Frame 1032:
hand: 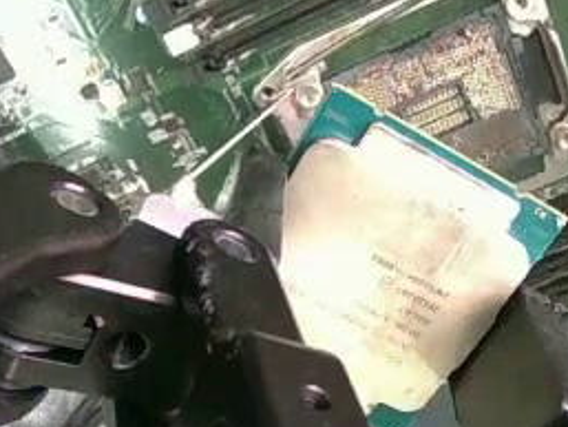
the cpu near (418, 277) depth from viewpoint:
0.144 m.
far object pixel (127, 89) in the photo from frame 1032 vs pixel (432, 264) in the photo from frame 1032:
Pixel (127, 89) in the photo from frame 1032.
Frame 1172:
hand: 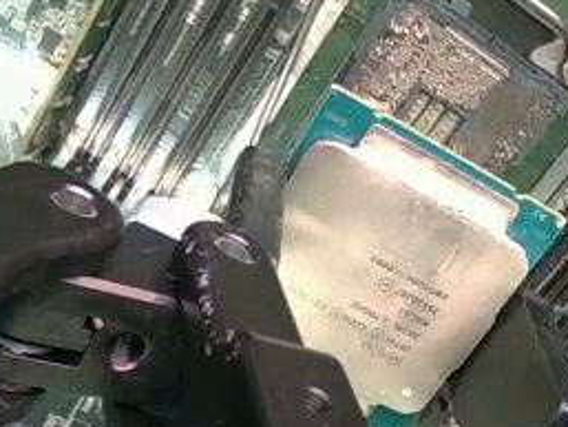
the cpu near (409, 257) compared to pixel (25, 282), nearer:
Pixel (25, 282).
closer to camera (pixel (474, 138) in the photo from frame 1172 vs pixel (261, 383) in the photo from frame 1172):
Pixel (261, 383) in the photo from frame 1172.
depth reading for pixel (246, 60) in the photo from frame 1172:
0.220 m.
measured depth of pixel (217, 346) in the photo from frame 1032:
0.096 m.
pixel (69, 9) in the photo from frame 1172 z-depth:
0.219 m.
